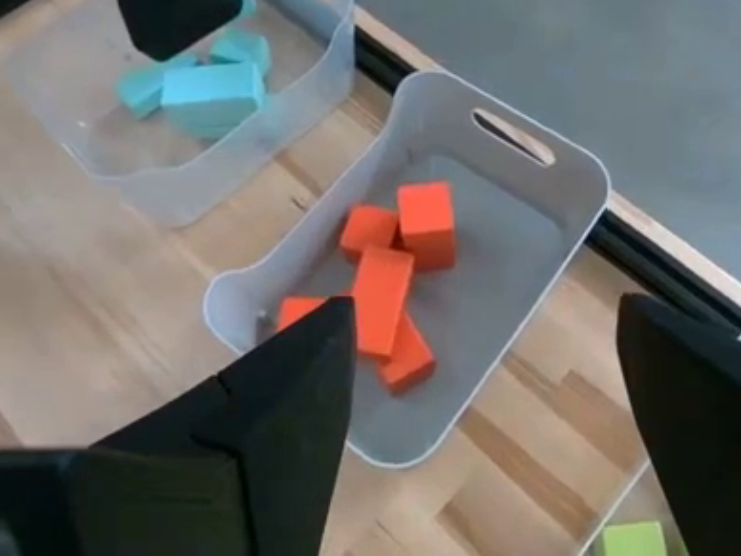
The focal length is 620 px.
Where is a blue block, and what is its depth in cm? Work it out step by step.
Location: (239, 46)
Edge pixels: (214, 41), (269, 58)
Span in the image = √((269 − 214)² + (58 − 41)²) = 58 px
True span ≈ 4.1 cm
Distance = focal length × true span ÷ span in the image = 620 × 4.1 ÷ 58 = 43.8 cm
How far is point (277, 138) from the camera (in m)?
0.437
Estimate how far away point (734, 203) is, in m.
1.418
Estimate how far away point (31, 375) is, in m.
0.374
